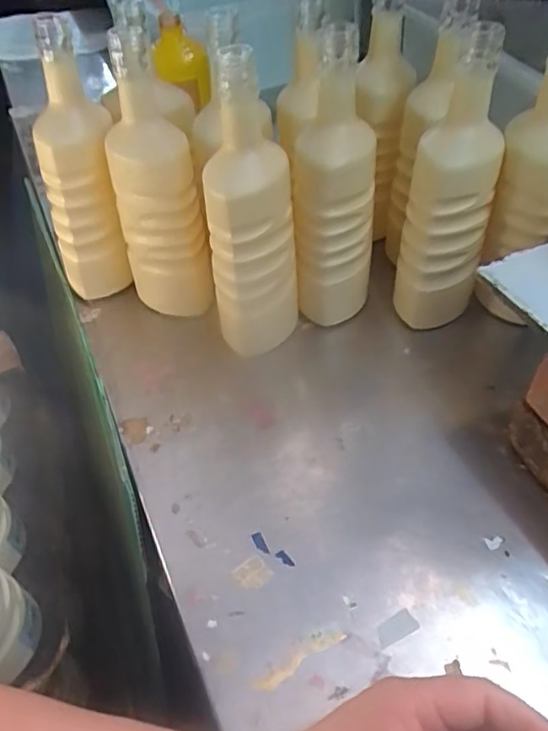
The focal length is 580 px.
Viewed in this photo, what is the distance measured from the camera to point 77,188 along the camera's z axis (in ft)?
1.730

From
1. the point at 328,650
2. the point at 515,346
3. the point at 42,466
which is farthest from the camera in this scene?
the point at 42,466

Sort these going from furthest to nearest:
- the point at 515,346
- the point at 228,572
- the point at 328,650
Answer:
the point at 515,346 > the point at 228,572 > the point at 328,650

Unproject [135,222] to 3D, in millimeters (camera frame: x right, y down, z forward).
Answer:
(-127, -130, 532)

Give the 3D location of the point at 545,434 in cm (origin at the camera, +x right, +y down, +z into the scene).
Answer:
(20.1, 5.1, 42.4)

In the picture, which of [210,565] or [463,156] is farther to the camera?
[463,156]

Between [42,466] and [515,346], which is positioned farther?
[42,466]

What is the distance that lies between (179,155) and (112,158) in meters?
0.057

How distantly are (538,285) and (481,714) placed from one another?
30.1 centimetres

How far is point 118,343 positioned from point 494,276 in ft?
1.168

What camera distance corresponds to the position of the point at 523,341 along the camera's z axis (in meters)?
0.567

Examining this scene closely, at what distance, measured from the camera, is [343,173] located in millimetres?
473

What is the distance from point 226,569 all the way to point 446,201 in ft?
1.124

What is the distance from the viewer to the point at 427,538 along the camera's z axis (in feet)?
1.377

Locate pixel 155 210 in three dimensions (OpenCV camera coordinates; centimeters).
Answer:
(-10.4, -13.6, 51.3)

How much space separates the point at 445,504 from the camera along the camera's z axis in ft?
1.456

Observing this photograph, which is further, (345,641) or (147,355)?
(147,355)

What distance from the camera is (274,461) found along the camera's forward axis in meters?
0.478

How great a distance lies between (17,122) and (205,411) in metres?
0.540

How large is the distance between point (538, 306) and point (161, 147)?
1.054 feet

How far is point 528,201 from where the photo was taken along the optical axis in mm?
479

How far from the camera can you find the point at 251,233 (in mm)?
480

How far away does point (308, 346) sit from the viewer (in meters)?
0.579
